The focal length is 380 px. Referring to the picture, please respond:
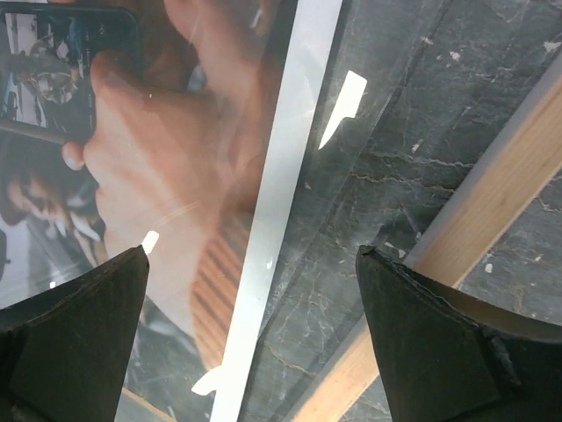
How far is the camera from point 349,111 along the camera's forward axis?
14.9cm

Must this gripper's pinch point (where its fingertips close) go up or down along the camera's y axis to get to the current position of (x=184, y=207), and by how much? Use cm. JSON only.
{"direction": "up", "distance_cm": 1.9}

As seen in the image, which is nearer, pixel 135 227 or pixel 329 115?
pixel 329 115

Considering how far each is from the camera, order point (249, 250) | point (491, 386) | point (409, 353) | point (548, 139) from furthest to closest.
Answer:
point (249, 250) > point (548, 139) > point (409, 353) > point (491, 386)

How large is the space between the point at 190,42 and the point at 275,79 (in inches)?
1.67

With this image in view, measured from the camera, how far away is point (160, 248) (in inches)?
7.95

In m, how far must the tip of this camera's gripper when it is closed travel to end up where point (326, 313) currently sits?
0.055

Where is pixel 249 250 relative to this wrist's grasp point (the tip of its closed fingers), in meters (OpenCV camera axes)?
(-0.003, 0.001, 0.032)

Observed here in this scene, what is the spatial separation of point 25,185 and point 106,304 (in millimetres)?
177

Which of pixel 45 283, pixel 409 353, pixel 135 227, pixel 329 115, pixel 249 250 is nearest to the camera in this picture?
pixel 409 353

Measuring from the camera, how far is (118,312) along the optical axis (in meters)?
0.113

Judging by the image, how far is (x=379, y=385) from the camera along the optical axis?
181 millimetres

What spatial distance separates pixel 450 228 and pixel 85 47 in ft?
0.614

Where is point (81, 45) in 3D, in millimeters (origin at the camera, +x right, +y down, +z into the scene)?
(-100, -83, 183)

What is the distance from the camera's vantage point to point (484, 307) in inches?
3.51

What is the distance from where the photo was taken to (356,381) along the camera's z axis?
18.5 cm

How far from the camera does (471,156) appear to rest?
0.456 feet

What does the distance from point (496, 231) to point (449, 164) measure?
30mm

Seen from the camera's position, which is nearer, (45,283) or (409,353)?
(409,353)

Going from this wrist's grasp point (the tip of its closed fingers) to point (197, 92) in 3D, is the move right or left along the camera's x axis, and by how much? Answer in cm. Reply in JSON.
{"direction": "left", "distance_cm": 2.6}

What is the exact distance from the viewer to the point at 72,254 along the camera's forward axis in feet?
0.766

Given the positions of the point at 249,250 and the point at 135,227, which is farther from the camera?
the point at 135,227

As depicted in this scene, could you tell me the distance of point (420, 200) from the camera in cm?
14.9

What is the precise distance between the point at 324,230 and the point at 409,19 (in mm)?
86

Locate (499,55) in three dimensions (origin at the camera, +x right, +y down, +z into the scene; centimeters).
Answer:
(7.0, -5.0, 12.7)

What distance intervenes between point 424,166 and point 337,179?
3.3cm

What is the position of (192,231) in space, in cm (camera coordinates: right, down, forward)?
(-4.5, 1.0, 19.0)
